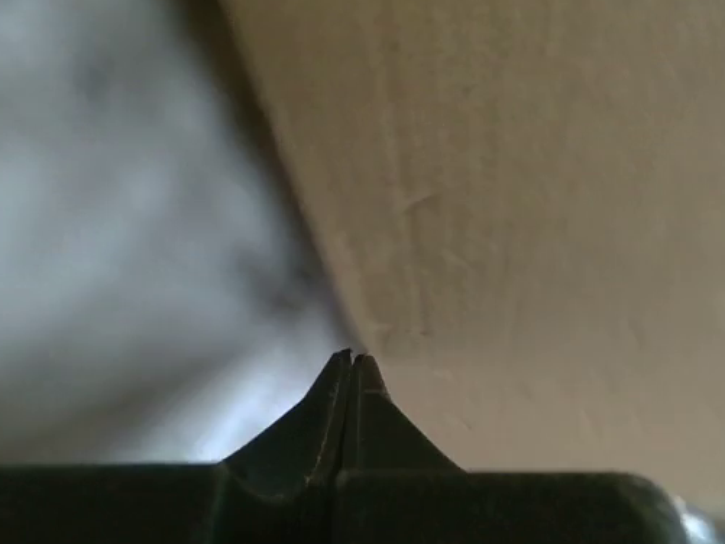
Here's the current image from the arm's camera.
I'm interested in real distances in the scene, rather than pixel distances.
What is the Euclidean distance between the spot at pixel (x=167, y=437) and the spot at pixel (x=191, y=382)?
Around 15 mm.
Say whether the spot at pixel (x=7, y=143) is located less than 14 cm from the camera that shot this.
Yes.
